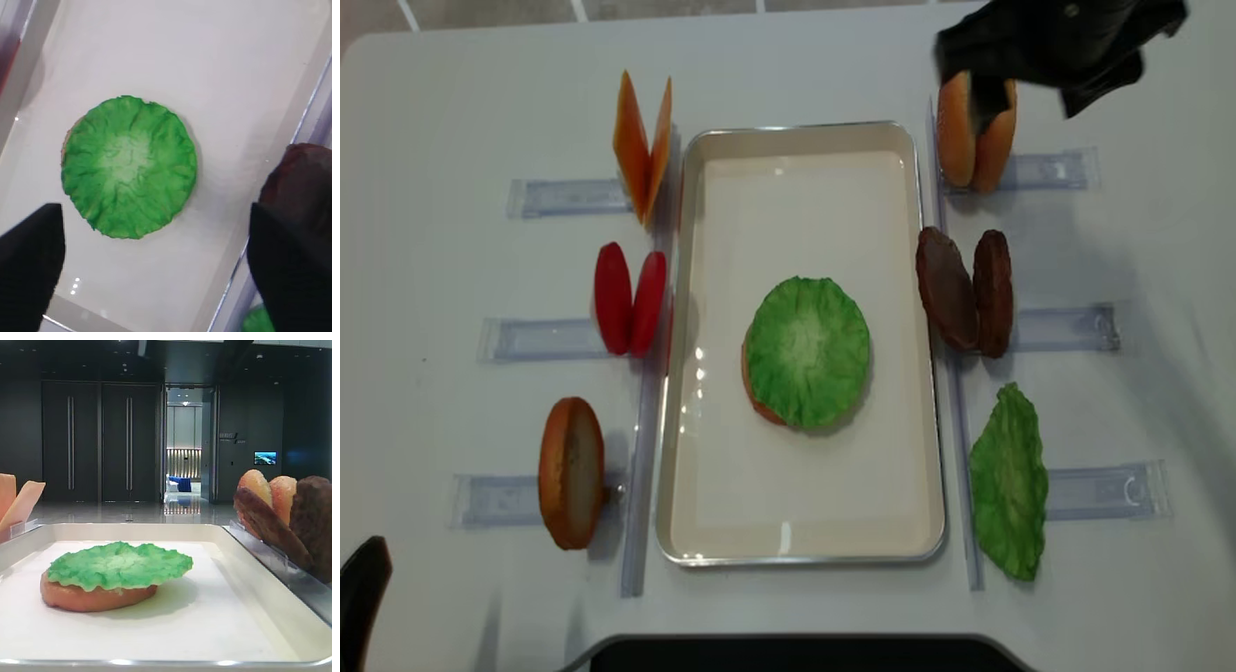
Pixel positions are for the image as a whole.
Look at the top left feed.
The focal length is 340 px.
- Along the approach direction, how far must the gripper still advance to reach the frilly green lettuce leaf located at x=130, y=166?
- about 16.4 cm
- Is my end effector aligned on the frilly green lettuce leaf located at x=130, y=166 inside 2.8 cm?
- no
